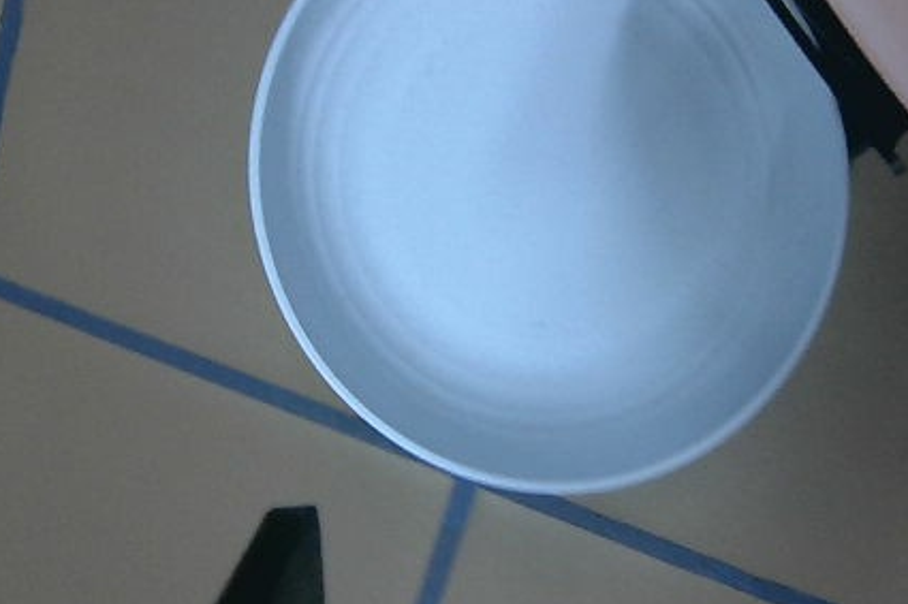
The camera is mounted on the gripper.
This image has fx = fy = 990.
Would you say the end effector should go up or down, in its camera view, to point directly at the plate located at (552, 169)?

up

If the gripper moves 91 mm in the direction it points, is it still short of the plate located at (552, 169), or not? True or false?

true

